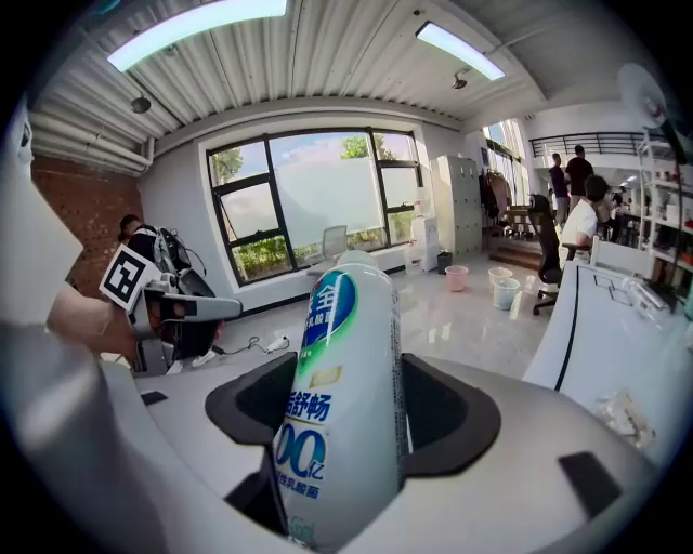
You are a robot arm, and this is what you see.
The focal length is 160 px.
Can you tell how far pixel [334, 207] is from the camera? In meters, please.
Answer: 2.50 m.
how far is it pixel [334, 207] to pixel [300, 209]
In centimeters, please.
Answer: 53 cm.
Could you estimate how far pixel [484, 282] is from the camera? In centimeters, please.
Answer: 178 cm.
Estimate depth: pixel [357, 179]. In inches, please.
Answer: 98 in.
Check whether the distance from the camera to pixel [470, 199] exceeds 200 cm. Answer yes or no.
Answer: Yes.
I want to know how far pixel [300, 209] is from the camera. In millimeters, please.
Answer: 2338 mm.
